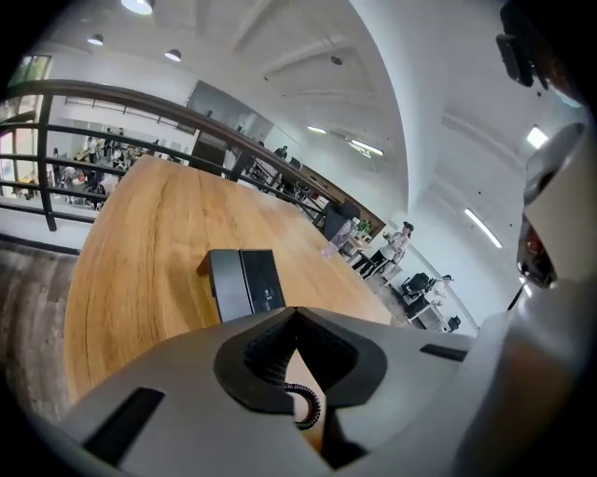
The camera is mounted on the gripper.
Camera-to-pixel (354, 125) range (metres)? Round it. 3.50 metres
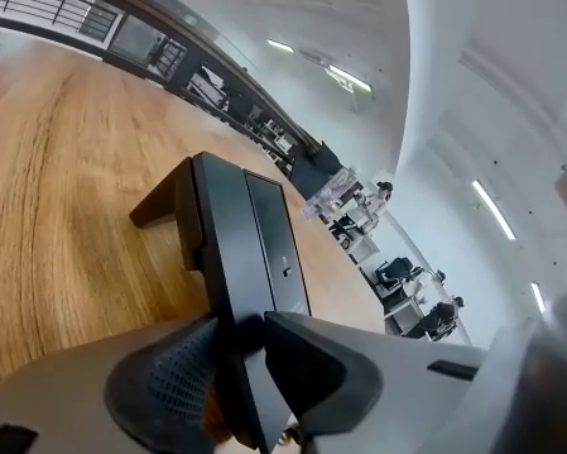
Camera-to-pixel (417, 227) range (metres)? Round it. 4.11 metres
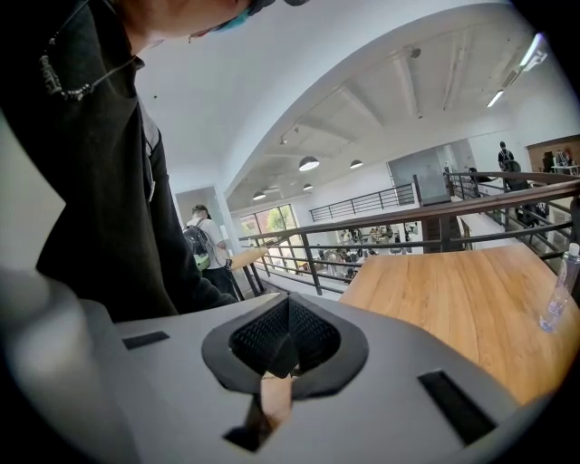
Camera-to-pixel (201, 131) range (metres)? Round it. 2.25 metres
